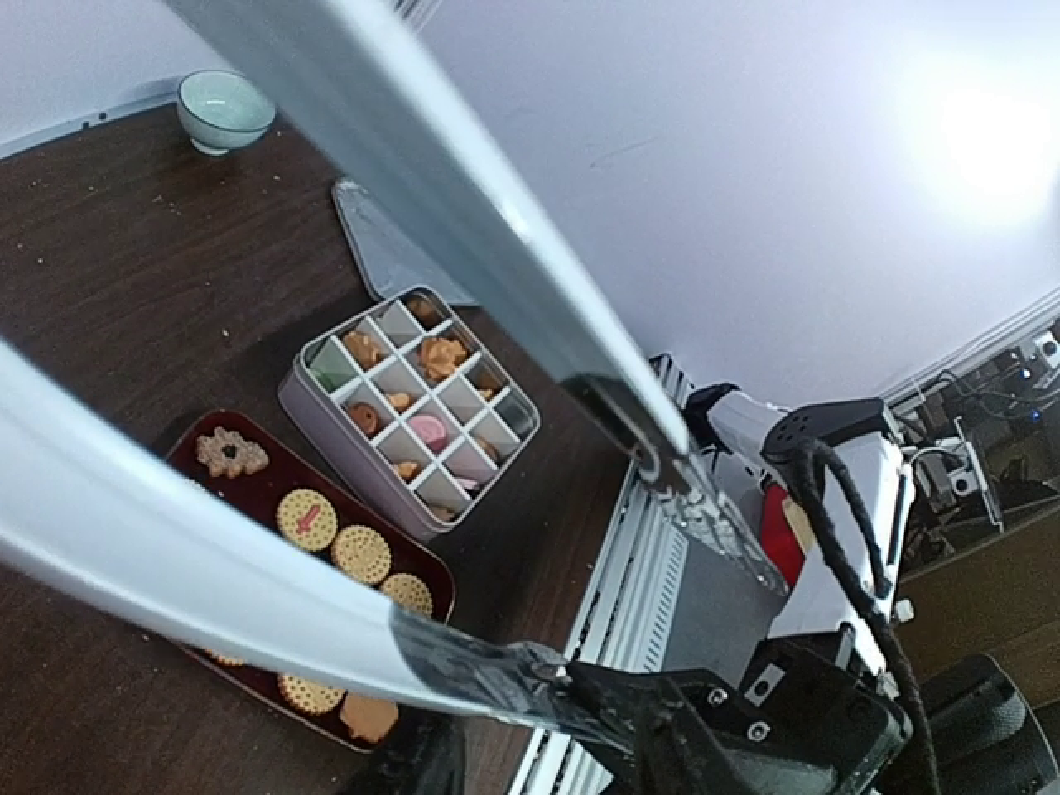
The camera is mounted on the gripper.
width of the white divided box located at (x=487, y=414) in scene (millimetres) = 188
depth at the red tray located at (x=255, y=496) (millimetres) = 366
